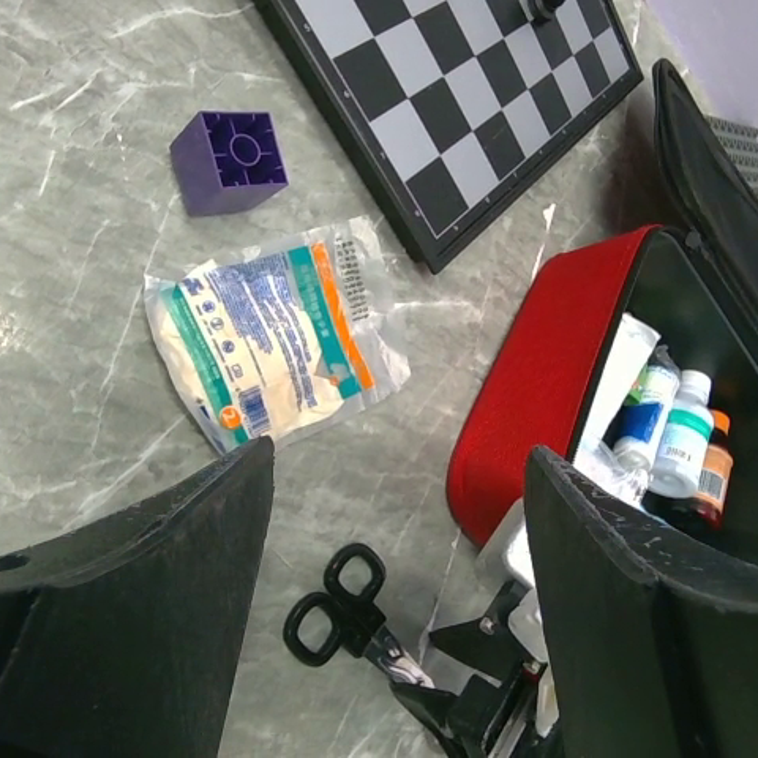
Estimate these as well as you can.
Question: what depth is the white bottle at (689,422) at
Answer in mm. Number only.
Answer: 468

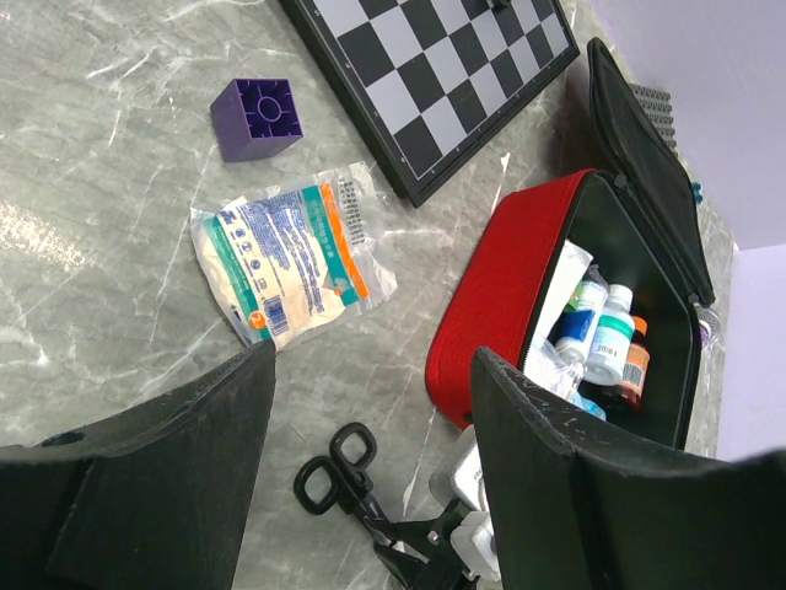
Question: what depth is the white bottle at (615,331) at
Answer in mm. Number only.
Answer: 458

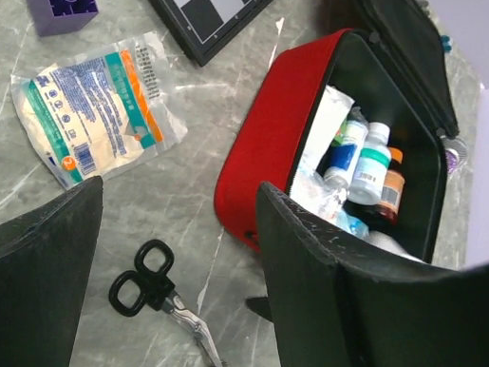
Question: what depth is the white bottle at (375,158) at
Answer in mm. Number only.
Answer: 435

